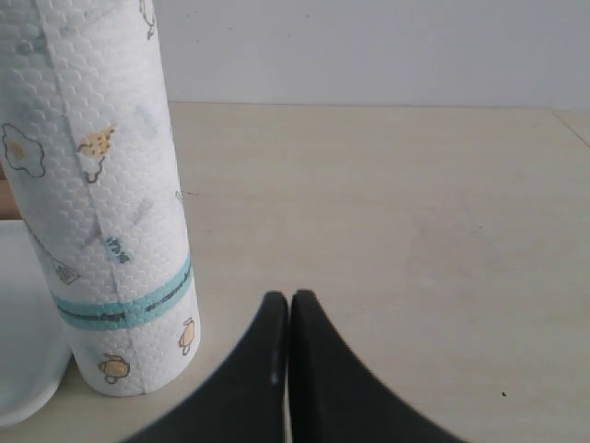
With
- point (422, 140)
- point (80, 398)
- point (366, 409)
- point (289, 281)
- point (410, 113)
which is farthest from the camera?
point (410, 113)

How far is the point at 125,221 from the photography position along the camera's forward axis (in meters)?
0.225

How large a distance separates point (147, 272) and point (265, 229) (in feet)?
0.626

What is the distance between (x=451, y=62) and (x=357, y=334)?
45.2 cm

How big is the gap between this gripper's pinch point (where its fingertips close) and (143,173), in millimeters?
132

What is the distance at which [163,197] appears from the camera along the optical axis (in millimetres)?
237

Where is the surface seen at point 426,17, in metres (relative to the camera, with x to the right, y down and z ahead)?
(0.173, -0.240, 0.596)

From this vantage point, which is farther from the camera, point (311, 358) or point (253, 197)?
point (253, 197)

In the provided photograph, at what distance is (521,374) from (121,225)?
270 mm

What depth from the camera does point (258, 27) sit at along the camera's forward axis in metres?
0.607

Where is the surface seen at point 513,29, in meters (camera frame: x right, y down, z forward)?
(0.289, -0.228, 0.604)

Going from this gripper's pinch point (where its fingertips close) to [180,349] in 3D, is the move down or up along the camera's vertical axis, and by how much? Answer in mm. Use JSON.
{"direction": "down", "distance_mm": 62}

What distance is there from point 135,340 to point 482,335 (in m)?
0.238

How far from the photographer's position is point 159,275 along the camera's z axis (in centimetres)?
25.4

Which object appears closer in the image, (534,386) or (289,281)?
(534,386)

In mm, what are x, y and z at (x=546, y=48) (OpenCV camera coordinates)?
(340, -208, 619)

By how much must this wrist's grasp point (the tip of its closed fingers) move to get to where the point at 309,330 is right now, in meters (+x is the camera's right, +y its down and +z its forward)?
(0.004, -0.005, -0.026)

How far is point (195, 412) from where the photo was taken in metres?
0.065

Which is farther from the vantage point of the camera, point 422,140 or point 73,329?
point 422,140

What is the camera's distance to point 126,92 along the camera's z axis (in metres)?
0.199

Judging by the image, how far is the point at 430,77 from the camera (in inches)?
25.39

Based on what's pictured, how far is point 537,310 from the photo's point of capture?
1.154 feet

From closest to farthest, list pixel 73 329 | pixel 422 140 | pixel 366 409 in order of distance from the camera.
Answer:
1. pixel 366 409
2. pixel 73 329
3. pixel 422 140

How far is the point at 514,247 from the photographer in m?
0.413

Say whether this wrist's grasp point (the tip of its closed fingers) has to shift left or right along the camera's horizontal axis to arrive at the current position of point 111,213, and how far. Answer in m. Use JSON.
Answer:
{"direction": "left", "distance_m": 0.087}

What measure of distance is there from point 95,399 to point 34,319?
0.087 metres

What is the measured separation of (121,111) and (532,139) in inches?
21.65
